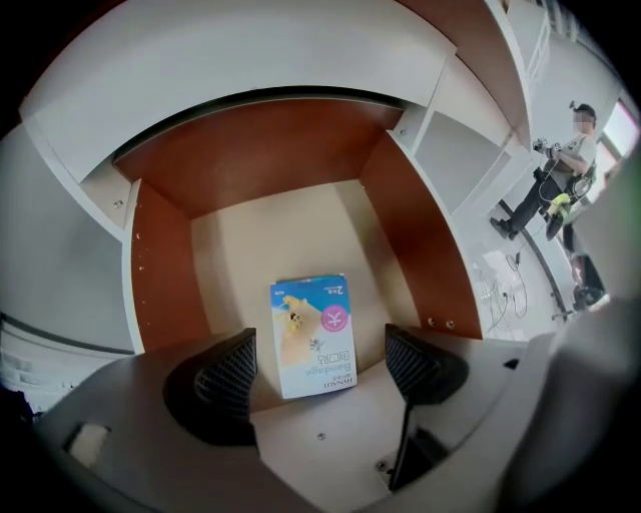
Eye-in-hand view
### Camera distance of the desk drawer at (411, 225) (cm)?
Maybe 17.6 cm.

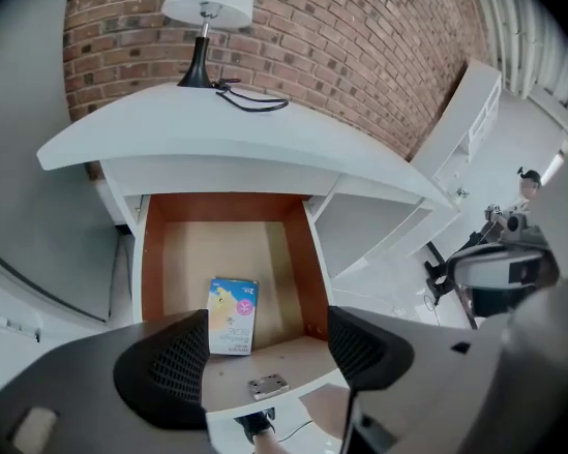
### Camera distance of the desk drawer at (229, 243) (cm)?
Maybe 32.0 cm.

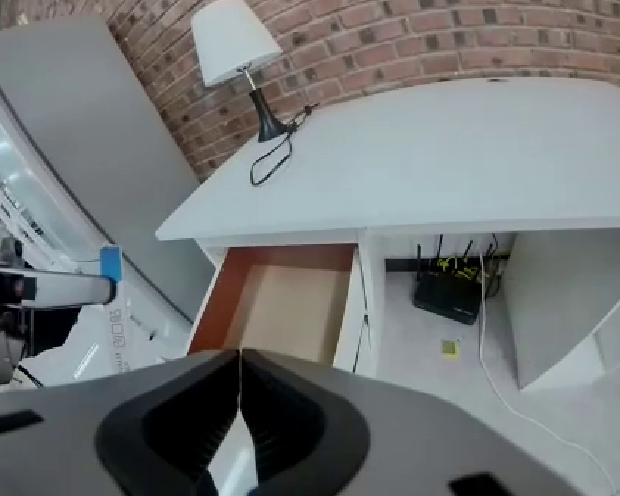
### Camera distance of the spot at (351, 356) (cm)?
Maybe 36.8 cm.

